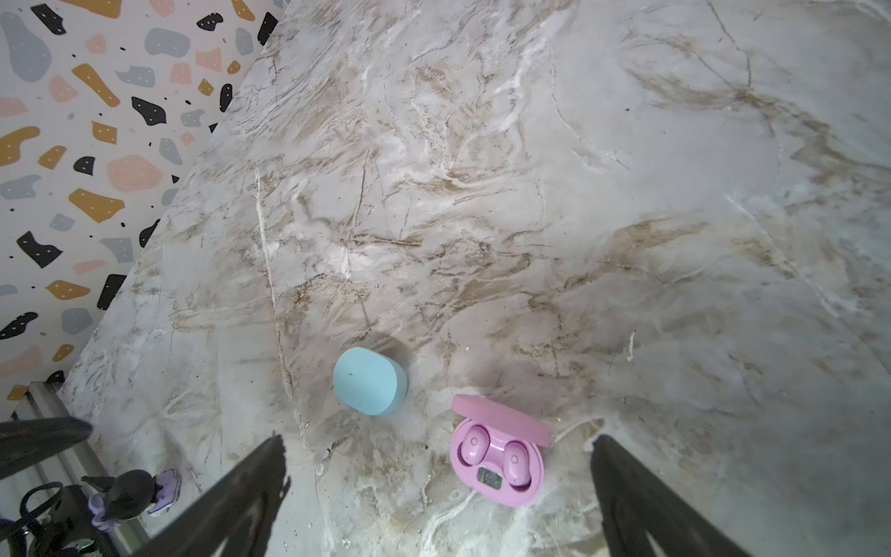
lateral gap to the pink charging case seen at 496,474 ... 0.038 meters right.
distance from fingertips to the pink earbud seen at 474,445 ... 0.123 meters.
